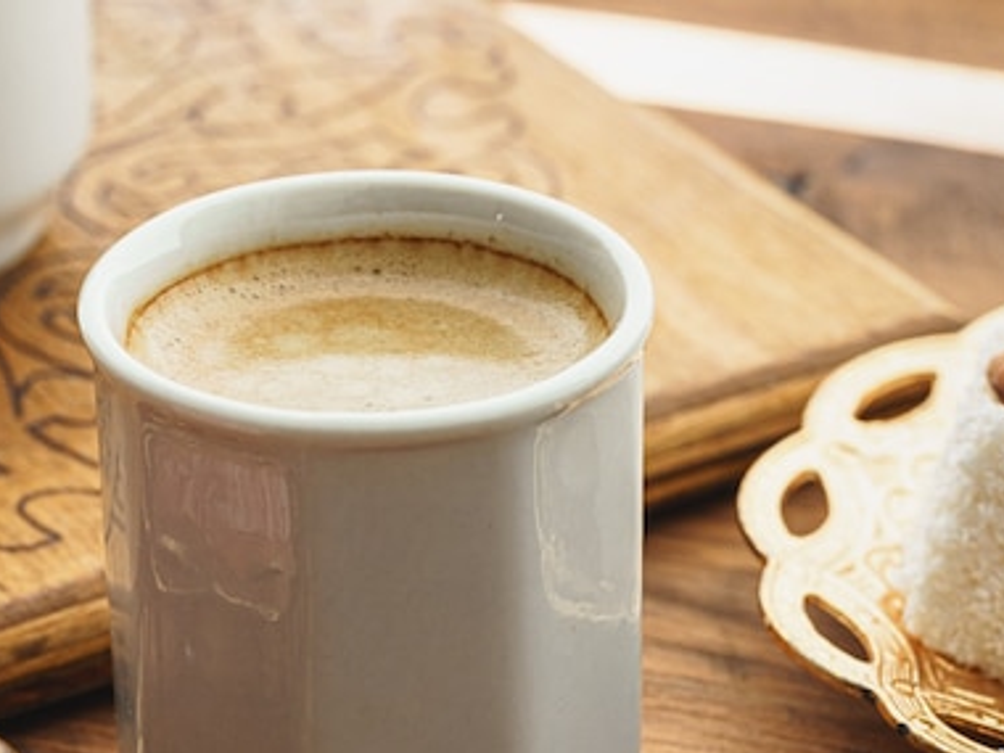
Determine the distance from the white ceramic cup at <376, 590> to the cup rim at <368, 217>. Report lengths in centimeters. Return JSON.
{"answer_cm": 5.3}
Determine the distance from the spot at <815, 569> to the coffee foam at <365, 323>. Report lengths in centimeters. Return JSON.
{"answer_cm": 6.7}
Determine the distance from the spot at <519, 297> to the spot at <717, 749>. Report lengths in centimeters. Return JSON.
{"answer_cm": 5.9}
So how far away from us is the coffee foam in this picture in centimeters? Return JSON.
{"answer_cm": 36.9}
